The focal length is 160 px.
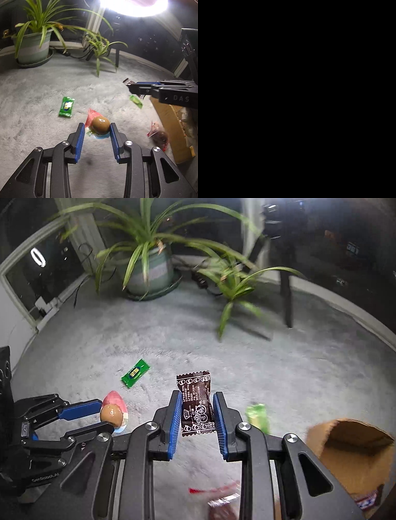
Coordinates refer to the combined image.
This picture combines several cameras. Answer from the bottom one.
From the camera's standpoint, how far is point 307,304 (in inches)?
10.92

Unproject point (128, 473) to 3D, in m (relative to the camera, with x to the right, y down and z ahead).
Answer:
(-0.027, 0.046, 0.046)

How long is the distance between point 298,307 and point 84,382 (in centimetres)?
45.5

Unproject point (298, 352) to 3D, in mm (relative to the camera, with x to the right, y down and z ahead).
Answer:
(164, -9, 221)

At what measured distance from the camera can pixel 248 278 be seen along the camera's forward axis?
204 millimetres

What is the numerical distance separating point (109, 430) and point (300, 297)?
1.371 feet

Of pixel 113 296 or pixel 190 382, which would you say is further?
pixel 113 296

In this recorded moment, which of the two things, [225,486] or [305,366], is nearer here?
[225,486]

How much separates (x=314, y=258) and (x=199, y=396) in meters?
0.394

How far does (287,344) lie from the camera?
23.3 cm

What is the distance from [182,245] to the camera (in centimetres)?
39.8

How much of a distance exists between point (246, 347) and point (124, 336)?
0.749 feet

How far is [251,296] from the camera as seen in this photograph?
0.306 metres

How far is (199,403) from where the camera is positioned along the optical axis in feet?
0.400

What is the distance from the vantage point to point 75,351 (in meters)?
0.296

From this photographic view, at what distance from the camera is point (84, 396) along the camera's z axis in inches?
9.02

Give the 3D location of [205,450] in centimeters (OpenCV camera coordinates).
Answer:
(1.0, 11.0, 17.0)

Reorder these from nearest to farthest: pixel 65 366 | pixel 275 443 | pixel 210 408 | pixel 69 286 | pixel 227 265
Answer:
pixel 275 443 < pixel 210 408 < pixel 227 265 < pixel 65 366 < pixel 69 286

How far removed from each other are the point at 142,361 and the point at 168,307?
13.5cm

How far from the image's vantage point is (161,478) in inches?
6.03

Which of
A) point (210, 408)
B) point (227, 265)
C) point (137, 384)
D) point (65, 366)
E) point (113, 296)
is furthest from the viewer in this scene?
point (113, 296)

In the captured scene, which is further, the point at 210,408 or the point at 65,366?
the point at 65,366

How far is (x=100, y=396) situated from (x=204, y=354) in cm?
18.9
